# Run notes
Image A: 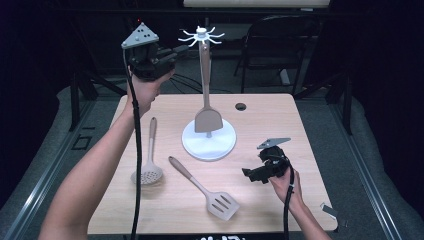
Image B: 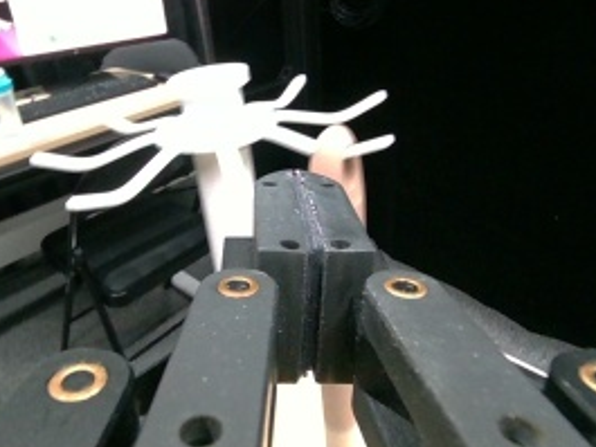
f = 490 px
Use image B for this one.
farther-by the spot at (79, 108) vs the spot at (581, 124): 0.23 metres
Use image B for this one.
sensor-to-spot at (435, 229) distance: 1.46 metres
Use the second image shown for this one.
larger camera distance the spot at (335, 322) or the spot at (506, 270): The spot at (506, 270)
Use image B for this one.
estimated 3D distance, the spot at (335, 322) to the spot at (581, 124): 1.20 metres
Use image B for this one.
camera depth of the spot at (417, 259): 1.55 metres
